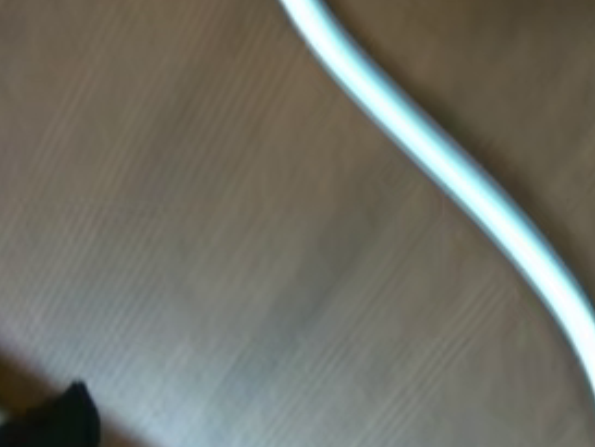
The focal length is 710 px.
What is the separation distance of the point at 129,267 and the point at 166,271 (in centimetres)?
1.1

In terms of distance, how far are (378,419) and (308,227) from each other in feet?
0.187

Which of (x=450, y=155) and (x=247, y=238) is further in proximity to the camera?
(x=247, y=238)

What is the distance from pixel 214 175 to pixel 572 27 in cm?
10.2

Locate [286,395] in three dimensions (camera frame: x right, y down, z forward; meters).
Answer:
(-0.002, 0.048, 0.206)

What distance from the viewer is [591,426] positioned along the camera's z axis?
0.185 m

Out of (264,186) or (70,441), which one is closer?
(70,441)

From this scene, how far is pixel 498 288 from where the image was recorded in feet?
0.603

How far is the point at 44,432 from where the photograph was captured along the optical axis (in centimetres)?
9.2

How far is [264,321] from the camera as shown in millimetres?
203

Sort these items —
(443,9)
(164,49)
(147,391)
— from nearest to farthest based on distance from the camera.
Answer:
(443,9)
(164,49)
(147,391)

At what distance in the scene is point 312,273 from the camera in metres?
0.196

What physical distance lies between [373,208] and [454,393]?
5.6 centimetres

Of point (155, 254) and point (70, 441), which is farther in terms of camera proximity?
point (155, 254)

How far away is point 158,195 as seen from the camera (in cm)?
20.3

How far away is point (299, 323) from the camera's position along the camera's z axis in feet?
0.657

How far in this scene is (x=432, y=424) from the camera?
0.643 feet

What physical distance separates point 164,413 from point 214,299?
3.8cm

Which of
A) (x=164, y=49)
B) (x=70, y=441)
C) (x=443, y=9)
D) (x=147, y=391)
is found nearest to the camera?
(x=70, y=441)

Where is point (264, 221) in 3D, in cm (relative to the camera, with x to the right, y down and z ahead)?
(-0.8, -0.1, 19.7)

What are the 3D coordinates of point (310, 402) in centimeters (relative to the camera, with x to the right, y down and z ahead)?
(0.5, 5.0, 20.4)

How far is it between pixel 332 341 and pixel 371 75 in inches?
2.88

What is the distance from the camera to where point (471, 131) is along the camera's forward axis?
177 millimetres
